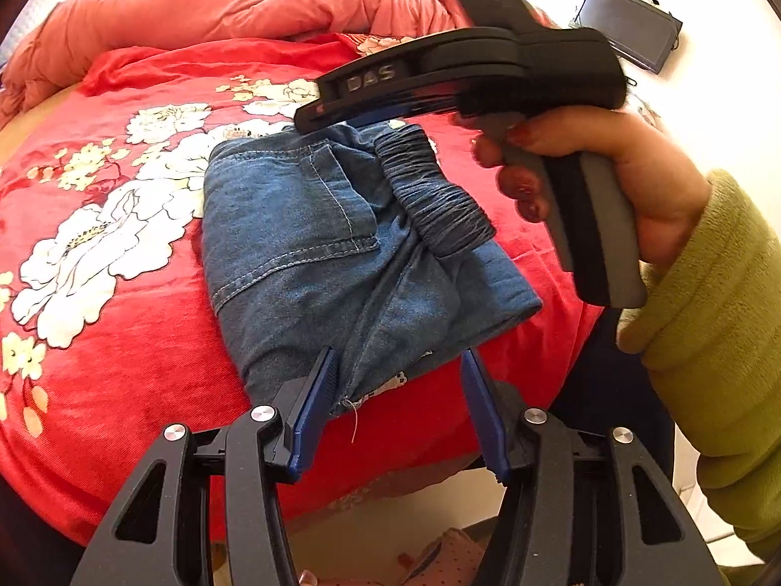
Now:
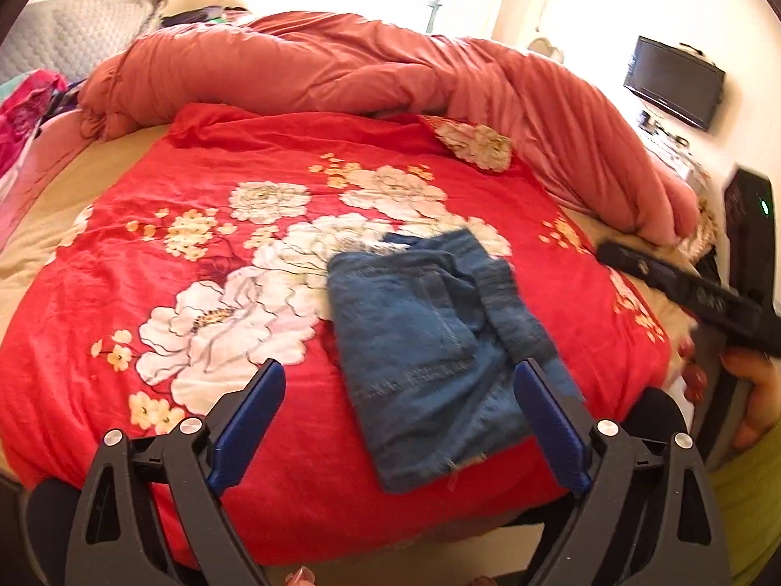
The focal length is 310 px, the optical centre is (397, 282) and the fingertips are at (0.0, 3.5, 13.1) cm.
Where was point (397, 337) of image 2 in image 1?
[268, 217]
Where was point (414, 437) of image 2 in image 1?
[288, 356]
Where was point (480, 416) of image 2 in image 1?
[381, 327]
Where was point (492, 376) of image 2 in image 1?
[399, 266]
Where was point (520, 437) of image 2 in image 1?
[449, 351]
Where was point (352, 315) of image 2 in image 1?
[218, 199]
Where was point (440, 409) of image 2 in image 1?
[324, 311]
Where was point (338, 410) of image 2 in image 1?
[202, 322]
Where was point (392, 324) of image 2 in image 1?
[264, 202]
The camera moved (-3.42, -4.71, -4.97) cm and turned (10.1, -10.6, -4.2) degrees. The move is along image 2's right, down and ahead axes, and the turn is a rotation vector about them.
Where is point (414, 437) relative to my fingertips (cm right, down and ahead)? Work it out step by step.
Match in image 1: (288, 356)
Lens distortion: too large to triangulate
Depth by eye ≈ 16.3 cm
Right of the camera ≈ 1.0 cm
Down from the camera ≈ 8.9 cm
From the fingertips = (right, down, depth) − fingertips = (1.0, 8.9, 16.3) − (0.0, 3.5, 13.1) = (1.0, 5.4, 3.2) cm
If I closed now, would that point be between the fingertips? no
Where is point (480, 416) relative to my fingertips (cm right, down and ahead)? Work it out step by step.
Match in image 1: (381, 327)
Lens distortion: too large to triangulate
Depth by eye ≈ 16.9 cm
Right of the camera ≈ 5.0 cm
Down from the camera ≈ 8.0 cm
From the fingertips = (right, down, depth) − fingertips = (5.0, 8.0, 16.9) − (0.0, 3.5, 13.1) = (5.0, 4.5, 3.8) cm
If I closed now, would that point be between the fingertips? no
